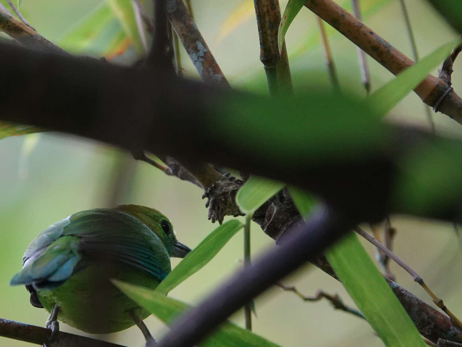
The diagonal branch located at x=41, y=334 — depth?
36.4 cm.
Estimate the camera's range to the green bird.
43.5 cm.
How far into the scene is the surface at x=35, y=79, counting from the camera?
19.8 cm.
